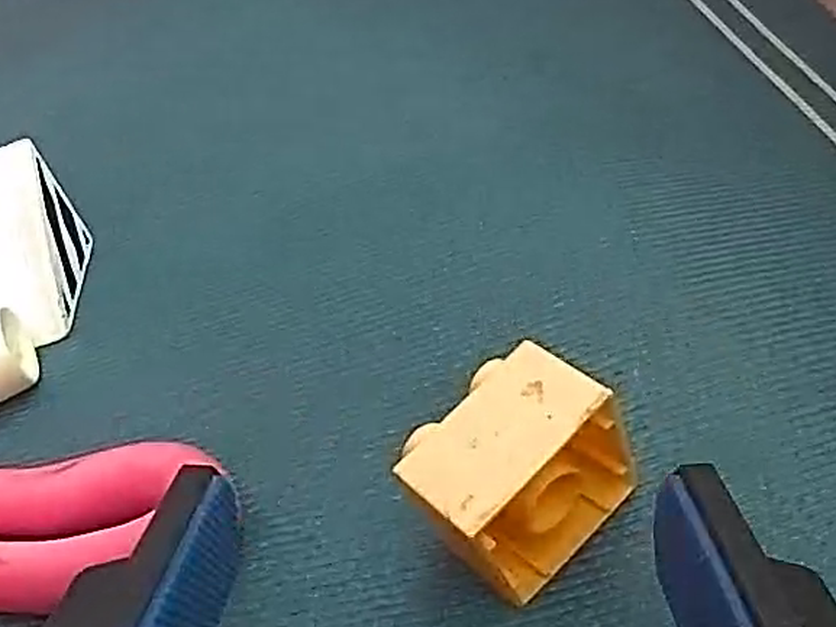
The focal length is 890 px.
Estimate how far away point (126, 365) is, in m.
0.217
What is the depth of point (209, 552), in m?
0.107
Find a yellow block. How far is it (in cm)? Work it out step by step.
Pixel: (529, 461)
Edge pixels: (446, 540), (602, 385)
Size in pixels = sqrt((602 - 446)^2 + (540 - 385)^2) = 220 px
True size: about 3.4 cm
Depth = focal length * true size / size in pixels = 890 * 3.4 / 220 = 13.8 cm
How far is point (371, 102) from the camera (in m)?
0.277
